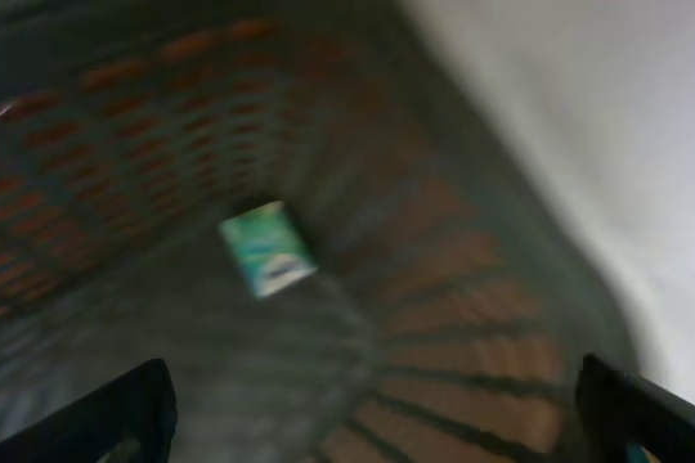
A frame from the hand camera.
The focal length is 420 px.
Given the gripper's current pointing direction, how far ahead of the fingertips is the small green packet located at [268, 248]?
About 27.1 cm along the axis.

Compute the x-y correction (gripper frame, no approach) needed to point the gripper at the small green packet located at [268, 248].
Go 10.2 cm left and 11.2 cm down.

